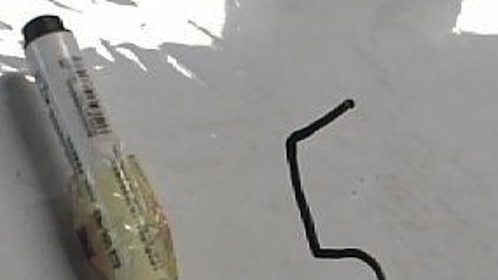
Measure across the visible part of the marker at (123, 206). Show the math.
True size ~ 2.4 cm
Endpoints: (77, 230), (152, 193)
Apparent size = sqrt((152 - 77)**2 + (230 - 193)**2) = 84 px
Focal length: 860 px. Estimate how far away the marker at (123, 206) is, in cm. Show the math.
Distance from the camera = focal length * true size / apparent size = 860 * 2.4 / 84 = 24.6 cm
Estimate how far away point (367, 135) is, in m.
0.325
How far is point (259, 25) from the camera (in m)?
0.311
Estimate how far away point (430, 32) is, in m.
0.354
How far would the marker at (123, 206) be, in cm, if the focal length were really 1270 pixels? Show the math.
Distance from the camera = focal length * true size / apparent size = 1270 * 2.4 / 84 = 36.3 cm
